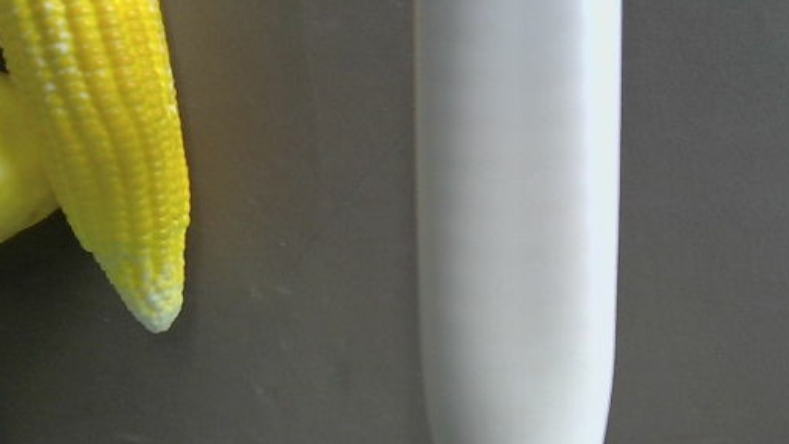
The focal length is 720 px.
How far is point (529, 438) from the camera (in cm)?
10.7
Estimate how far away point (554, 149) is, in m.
0.107
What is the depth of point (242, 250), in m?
0.277
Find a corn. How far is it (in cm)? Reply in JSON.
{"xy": [95, 89], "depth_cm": 22.2}
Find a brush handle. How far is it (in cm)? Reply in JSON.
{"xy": [518, 244], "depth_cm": 10.6}
